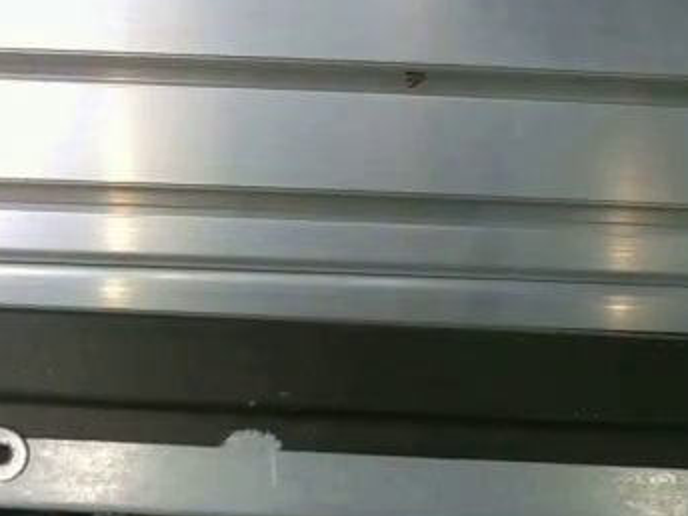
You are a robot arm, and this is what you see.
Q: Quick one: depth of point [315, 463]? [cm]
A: About 7.2 cm.
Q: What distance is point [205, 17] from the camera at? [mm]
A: About 253 mm.
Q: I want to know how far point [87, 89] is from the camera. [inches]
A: About 9.8 in.
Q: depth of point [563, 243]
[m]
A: About 0.252 m.
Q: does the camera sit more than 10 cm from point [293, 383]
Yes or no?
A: No.
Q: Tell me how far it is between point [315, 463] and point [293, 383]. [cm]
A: About 0.8 cm.
